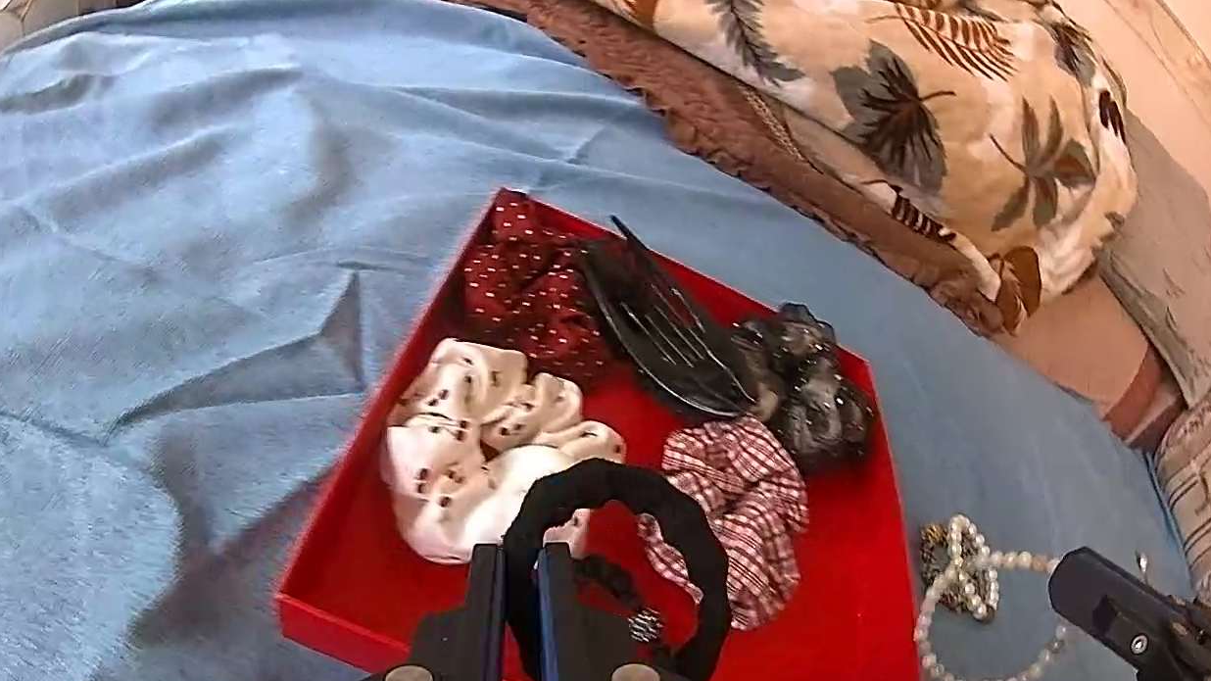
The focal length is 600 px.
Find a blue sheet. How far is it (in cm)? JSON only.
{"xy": [62, 364], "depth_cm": 18.9}
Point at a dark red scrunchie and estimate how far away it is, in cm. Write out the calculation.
Location: (524, 294)
Edge pixels: (472, 250), (596, 321)
Apparent size = √((596 - 472)² + (321 - 250)²) = 143 px
Real size ≈ 6.2 cm
Distance from the camera = focal length · real size / apparent size = 600 · 6.2 / 143 = 26.0 cm
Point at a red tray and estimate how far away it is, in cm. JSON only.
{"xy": [356, 595], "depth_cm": 17.8}
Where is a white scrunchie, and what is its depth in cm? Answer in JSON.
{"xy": [475, 400], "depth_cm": 20.7}
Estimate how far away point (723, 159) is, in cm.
51.4
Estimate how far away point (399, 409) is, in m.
0.203
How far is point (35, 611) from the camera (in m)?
0.136
